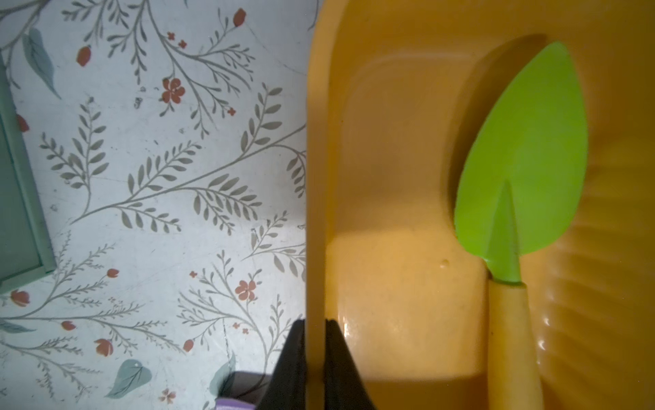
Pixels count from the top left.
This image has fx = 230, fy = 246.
### Which way, and how far, should the hand shift sideways to be centered on the yellow handle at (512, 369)? Round it. Tell me briefly.
Roughly 0.11 metres right for the yellow handle.

### In the gripper frame, where vertically is the yellow handle compared with the gripper's line of pointing? Round it. Answer in a sentence.
Shift 0.05 metres down to line up.

### How far does the yellow handle lie from the point of view of this shot? Round it. Tell me briefly.
About 0.13 metres.

